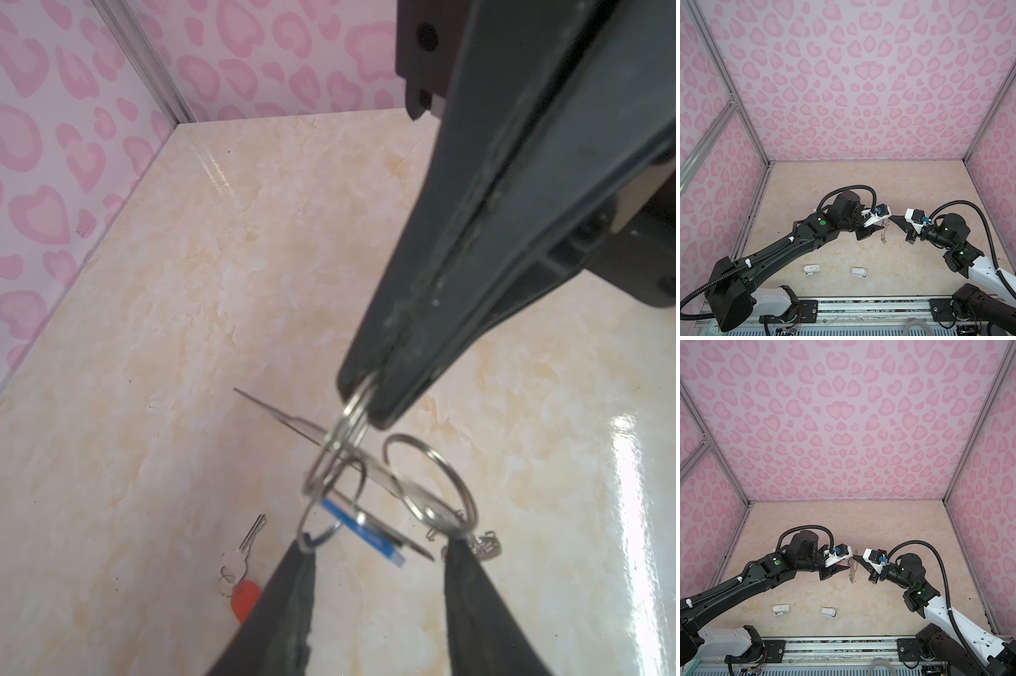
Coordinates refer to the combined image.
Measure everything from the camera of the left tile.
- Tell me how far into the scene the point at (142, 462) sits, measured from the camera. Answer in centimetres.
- Around 38.6 cm.
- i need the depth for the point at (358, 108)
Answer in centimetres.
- Around 63.4 cm.
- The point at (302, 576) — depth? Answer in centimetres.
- Around 8.1 cm.
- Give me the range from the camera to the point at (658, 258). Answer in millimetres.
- Around 87 mm.
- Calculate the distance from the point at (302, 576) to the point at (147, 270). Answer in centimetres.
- Around 52.0 cm.
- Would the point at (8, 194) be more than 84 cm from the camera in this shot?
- No.
